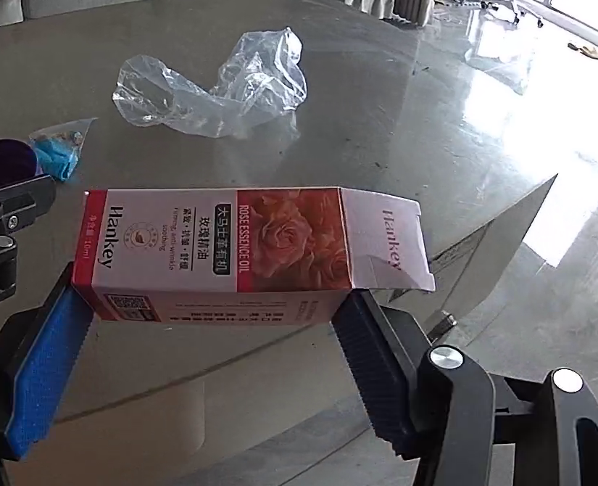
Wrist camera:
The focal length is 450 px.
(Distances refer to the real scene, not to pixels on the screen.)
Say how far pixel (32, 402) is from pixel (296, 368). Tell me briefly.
Approximately 10.7 inches.

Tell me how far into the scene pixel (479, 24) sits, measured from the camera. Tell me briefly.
The depth is 94.8 inches.

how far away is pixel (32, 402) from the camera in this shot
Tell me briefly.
The camera is 2.8 inches from pixel (32, 402).

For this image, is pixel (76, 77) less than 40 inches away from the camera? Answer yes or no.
Yes

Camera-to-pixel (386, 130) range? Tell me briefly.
Maybe 18.0 inches.

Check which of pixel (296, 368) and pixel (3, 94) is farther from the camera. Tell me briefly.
My answer is pixel (3, 94).

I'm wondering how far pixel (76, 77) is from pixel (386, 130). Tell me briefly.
Somewhere around 14.5 inches.

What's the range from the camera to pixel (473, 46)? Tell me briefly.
79.7 inches.

